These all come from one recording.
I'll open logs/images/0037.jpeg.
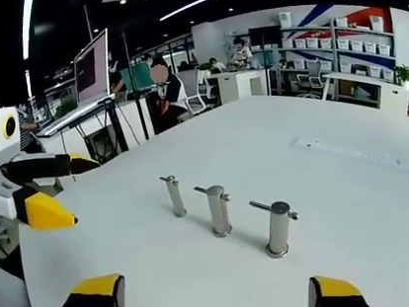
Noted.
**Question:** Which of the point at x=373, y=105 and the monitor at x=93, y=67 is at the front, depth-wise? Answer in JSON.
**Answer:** {"answer": "monitor at x=93, y=67"}

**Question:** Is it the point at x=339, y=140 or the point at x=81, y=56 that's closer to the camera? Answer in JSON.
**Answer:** {"answer": "point at x=339, y=140"}

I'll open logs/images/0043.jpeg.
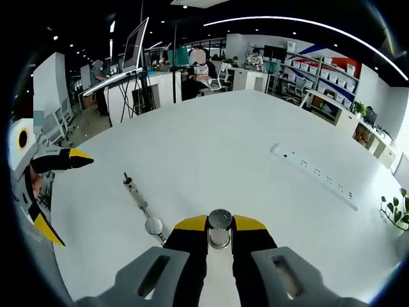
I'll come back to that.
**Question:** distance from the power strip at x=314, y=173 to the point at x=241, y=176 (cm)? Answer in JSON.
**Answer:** {"answer_cm": 18.9}

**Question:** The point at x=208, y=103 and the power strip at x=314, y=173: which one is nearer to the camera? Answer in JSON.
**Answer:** {"answer": "power strip at x=314, y=173"}

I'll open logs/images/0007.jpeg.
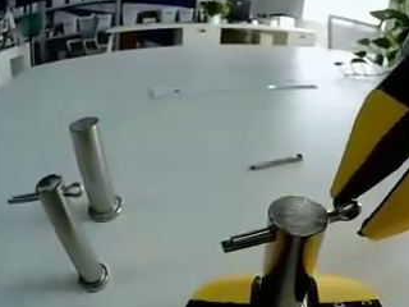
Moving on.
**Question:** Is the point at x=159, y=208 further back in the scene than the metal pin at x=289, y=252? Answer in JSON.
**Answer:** {"answer": true}

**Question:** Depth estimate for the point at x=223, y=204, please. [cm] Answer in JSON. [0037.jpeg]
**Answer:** {"answer_cm": 22.7}

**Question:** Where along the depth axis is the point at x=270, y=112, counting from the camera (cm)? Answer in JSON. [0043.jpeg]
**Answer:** {"answer_cm": 52.2}

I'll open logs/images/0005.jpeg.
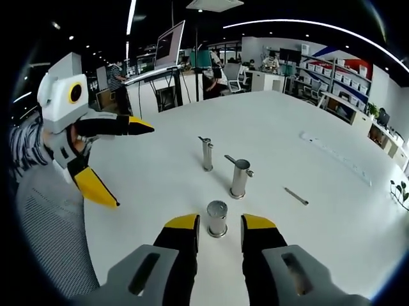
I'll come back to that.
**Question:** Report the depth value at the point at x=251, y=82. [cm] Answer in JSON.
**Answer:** {"answer_cm": 310.2}

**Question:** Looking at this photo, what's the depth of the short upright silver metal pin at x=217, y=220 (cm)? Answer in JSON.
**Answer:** {"answer_cm": 12.0}

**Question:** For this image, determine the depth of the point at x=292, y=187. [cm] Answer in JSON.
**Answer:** {"answer_cm": 20.8}

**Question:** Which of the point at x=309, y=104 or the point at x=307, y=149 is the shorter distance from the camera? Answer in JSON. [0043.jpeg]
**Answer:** {"answer": "point at x=307, y=149"}

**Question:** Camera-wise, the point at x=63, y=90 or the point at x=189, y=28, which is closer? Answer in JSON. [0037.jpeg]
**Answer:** {"answer": "point at x=63, y=90"}

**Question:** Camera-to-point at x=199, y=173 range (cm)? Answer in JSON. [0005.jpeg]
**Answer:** {"answer_cm": 24.4}

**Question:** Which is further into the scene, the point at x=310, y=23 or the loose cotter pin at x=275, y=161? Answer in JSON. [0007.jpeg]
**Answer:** {"answer": "point at x=310, y=23"}

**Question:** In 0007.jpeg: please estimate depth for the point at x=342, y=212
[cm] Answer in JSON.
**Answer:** {"answer_cm": 8.3}

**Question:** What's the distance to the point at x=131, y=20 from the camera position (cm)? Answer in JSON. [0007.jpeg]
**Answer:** {"answer_cm": 443.1}

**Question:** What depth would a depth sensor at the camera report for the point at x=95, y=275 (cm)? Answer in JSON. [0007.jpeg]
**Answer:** {"answer_cm": 12.3}

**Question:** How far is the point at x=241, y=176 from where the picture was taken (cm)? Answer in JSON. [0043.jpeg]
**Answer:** {"answer_cm": 25.0}

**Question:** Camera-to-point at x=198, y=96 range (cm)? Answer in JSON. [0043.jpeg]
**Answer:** {"answer_cm": 219.7}

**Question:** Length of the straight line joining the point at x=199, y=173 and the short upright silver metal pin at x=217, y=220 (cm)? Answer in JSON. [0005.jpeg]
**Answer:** {"answer_cm": 13.0}

